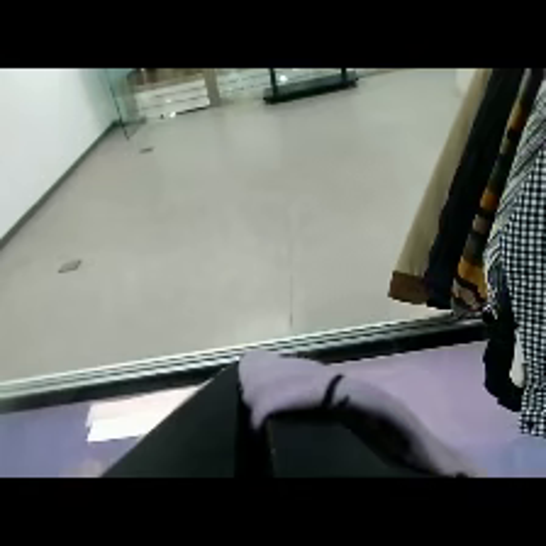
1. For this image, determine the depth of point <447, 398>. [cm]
Estimated at 104.1 cm.
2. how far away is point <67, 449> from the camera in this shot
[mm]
It's roughly 1115 mm from the lens.
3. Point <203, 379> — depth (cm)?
Roughly 123.3 cm.
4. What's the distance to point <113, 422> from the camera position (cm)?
Estimated at 116.1 cm.
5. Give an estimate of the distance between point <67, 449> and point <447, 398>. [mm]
~742 mm
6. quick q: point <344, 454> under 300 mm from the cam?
Yes.
